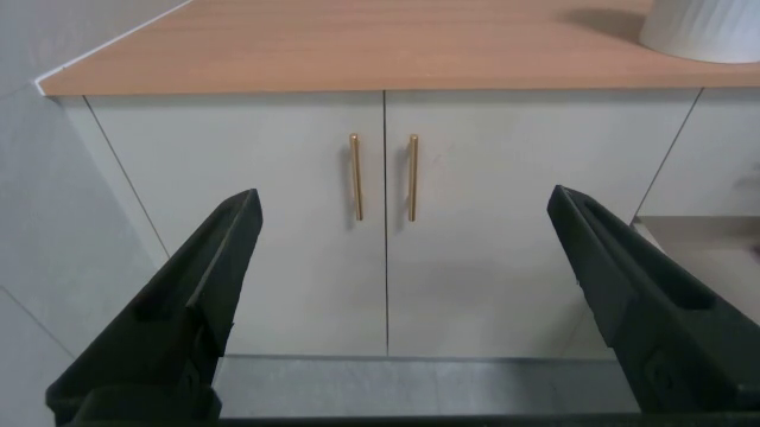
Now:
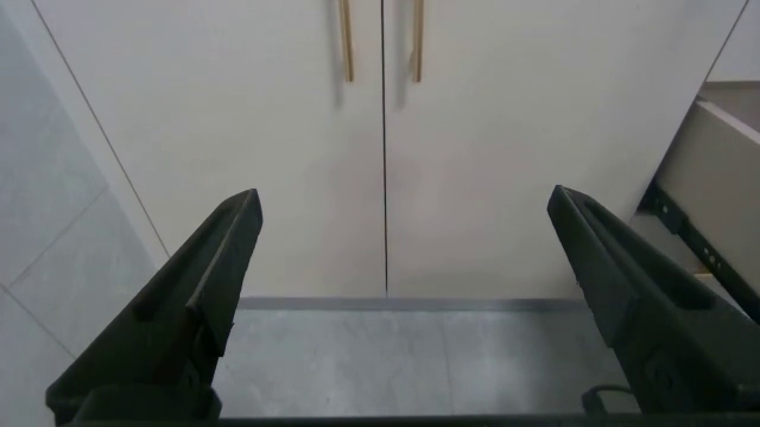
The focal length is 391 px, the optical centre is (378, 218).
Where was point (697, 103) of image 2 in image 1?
[635, 229]
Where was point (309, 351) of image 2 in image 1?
[321, 399]
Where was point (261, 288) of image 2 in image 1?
[282, 349]
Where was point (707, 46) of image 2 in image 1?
[636, 196]
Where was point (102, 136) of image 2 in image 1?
[160, 247]
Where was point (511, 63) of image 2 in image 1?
[485, 205]
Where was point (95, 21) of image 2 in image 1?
[163, 177]
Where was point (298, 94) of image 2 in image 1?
[318, 222]
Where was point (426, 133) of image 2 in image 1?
[420, 247]
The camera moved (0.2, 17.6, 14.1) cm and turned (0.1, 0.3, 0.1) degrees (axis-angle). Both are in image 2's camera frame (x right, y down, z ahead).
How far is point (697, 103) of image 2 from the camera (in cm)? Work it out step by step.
In image 1: (635, 229)
Lens distortion: small
Without the rotation = (635, 229) rotated by (-0.1, -0.3, -0.1) degrees = (632, 229)
Disparity in y = 229 - 103 = 126 px
Pixels from centre = 229 - 218 = 11 px
Depth = (focal length × move down - pixels from centre × move ahead) / disparity = (391 × 17.6 - 11 × 14.1) / 126 = (6881.6 - 155.1) / 126 = 6726.5 / 126 = 53.4 cm
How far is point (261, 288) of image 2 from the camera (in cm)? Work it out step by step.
In image 1: (282, 349)
Lens distortion: small
Without the rotation = (282, 349) rotated by (-0.1, -0.3, -0.1) degrees = (280, 350)
Disparity in y = 350 - 288 = 62 px
Pixels from centre = 350 - 218 = 132 px
Depth = (focal length × move down - pixels from centre × move ahead) / disparity = (391 × 17.6 - 132 × 14.1) / 62 = (6881.6 - 1861.2) / 62 = 5020.4 / 62 = 81.0 cm
